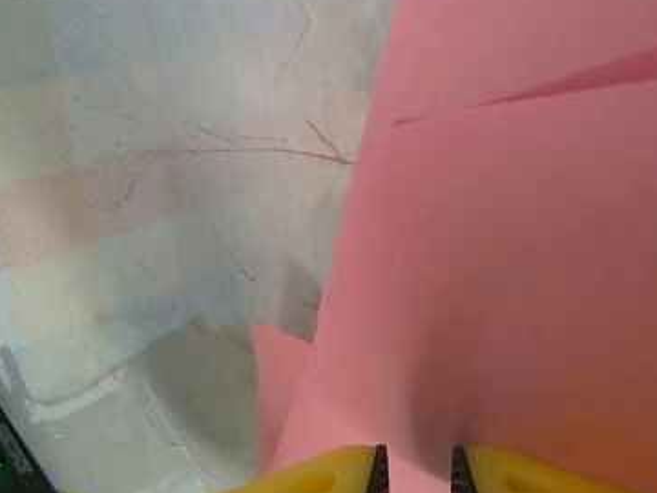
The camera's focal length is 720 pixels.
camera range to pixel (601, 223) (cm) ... 6.5
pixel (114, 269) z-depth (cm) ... 18.6
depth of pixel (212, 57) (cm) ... 11.2
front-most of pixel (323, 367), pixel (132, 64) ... pixel (323, 367)
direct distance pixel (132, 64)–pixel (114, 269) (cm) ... 6.5
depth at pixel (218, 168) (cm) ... 12.3
